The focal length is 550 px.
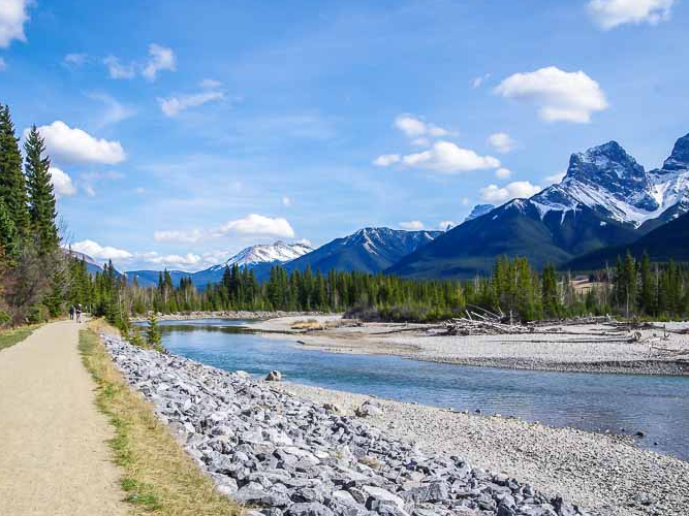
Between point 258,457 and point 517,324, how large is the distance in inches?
2792

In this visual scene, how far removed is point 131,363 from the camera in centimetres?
2428

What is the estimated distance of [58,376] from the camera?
59.7 ft

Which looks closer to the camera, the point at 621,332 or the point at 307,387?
the point at 307,387

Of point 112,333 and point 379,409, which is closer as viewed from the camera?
point 379,409

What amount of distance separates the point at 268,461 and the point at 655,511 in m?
9.15

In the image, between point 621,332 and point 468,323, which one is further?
point 468,323

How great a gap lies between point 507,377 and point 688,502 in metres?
22.9

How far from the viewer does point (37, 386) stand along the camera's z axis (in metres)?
16.0

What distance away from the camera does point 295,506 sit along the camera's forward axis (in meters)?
7.34

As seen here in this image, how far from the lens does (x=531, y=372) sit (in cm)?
3877

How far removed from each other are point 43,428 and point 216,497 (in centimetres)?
540

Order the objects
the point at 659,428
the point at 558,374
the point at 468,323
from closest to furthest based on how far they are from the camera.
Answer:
the point at 659,428, the point at 558,374, the point at 468,323

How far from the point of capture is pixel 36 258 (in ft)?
164

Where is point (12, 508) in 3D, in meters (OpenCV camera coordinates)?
(-4.06, 3.06, 6.62)

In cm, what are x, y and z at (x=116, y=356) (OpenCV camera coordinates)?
(-1105, 477, 2634)

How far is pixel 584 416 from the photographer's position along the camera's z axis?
78.4 ft

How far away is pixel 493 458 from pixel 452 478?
15.5 feet

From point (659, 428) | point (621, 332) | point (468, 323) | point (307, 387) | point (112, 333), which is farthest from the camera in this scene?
point (468, 323)

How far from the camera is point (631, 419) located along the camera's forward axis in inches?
909

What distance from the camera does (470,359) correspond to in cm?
4539

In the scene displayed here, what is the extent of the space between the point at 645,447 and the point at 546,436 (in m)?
3.00

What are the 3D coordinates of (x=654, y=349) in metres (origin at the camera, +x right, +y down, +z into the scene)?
(24.44, 7.22, 44.78)
